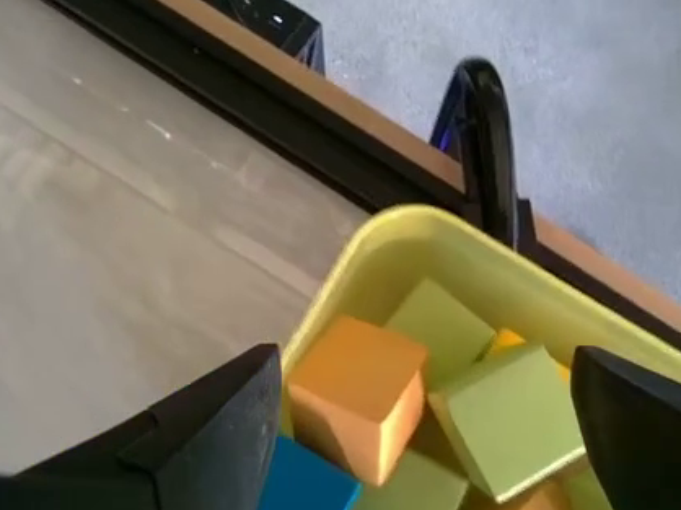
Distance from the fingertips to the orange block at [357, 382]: 3 cm.
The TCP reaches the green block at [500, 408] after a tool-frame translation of 2 cm to the right, 2 cm down and 2 cm forward.
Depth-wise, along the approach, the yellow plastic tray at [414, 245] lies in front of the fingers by 5 cm.
